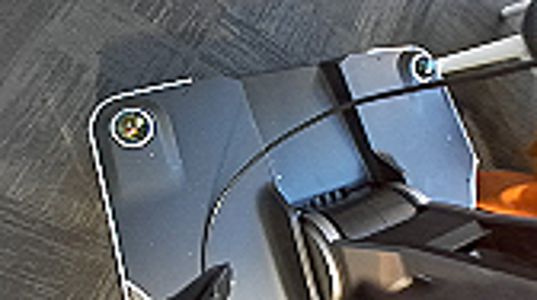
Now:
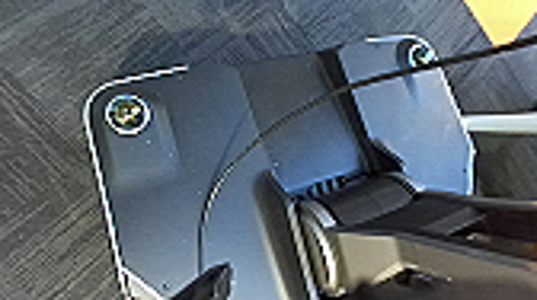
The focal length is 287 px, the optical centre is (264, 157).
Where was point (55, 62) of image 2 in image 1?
[23, 156]
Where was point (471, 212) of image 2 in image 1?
[476, 227]
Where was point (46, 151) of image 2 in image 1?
[50, 245]
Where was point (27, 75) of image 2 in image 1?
[0, 180]
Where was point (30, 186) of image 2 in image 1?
[49, 283]
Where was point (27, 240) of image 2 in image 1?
out of view
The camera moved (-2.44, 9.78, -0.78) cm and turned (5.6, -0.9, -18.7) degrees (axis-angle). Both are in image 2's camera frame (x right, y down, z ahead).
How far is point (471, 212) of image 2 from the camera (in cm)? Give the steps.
Match in image 1: (476, 227)
Lens distortion: small
Corrected for the turn = (476, 227) rotated by (-5.6, 0.9, 18.7) degrees = (452, 328)
Disparity in y = 328 - 212 = 116 px
Pixels from centre = 328 - 157 = 171 px
Depth = (focal length * move down - pixels from centre * move ahead) / disparity = (287 * 9.78 - 171 * (-0.78)) / 116 = (2806.86 - (-133.38)) / 116 = 2940.24 / 116 = 25.3 cm
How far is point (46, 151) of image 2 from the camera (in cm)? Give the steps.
Match in image 1: (50, 245)
Lens distortion: small
Corrected for the turn = (50, 245) rotated by (-5.6, 0.9, 18.7) degrees = (31, 200)
Disparity in y = 200 - 151 = 49 px
Pixels from centre = 200 - 157 = 43 px
Depth = (focal length * move down - pixels from centre * move ahead) / disparity = (287 * 9.78 - 43 * (-0.78)) / 49 = (2806.86 - (-33.54)) / 49 = 2840.4 / 49 = 58.0 cm
